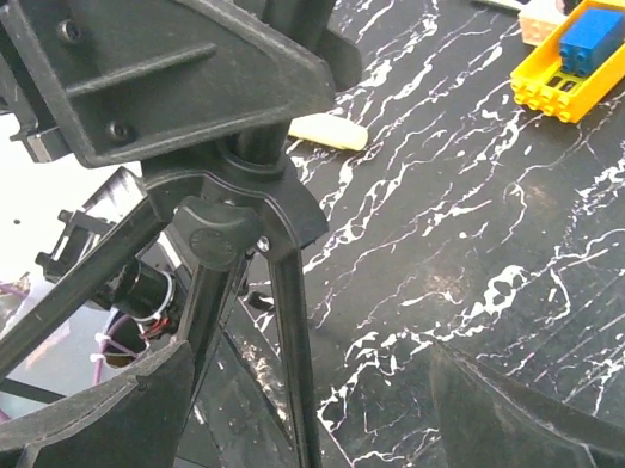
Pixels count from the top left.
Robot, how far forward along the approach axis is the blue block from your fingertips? Along where the gripper points, the separation between its tips and the blue block is 12.9 inches.
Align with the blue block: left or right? In this image, the blue block sits on the gripper's right.
